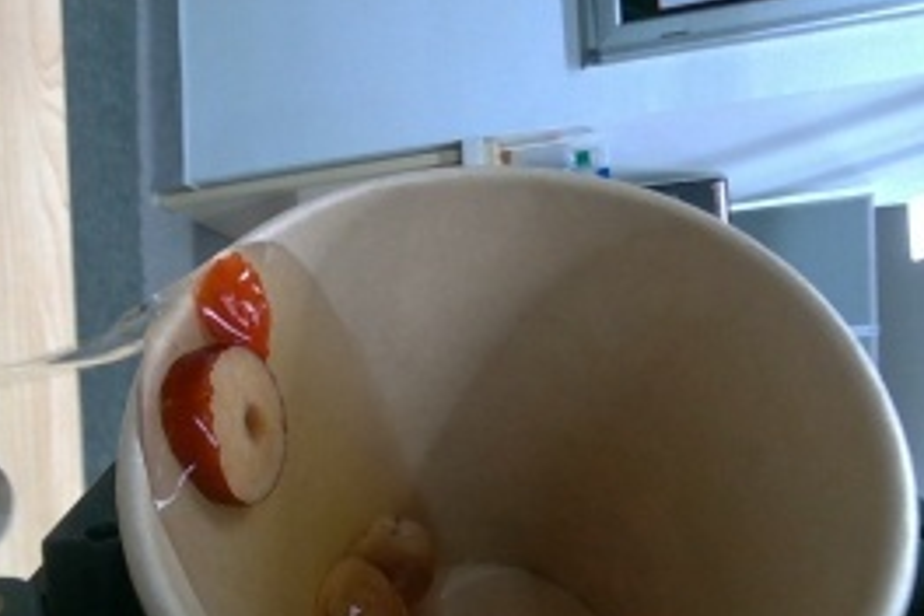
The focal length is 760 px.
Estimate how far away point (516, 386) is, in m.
0.12
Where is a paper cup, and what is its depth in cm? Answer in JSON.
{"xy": [582, 390], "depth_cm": 11.8}
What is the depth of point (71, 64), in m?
1.38
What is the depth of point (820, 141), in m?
1.54
